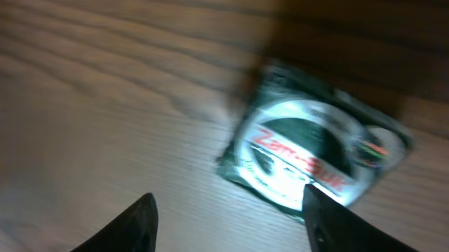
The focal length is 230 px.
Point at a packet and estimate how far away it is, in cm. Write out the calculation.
Pixel: (316, 139)
Opposite edges: (245, 114), (372, 184)
Size in pixels = √((372 − 245)² + (184 − 114)²) = 145 px
Actual size ≈ 5.9 cm
Distance = focal length × actual size / size in pixels = 230 × 5.9 / 145 = 9.4 cm
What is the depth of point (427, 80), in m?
0.10
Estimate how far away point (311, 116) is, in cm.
8.9
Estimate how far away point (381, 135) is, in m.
0.09
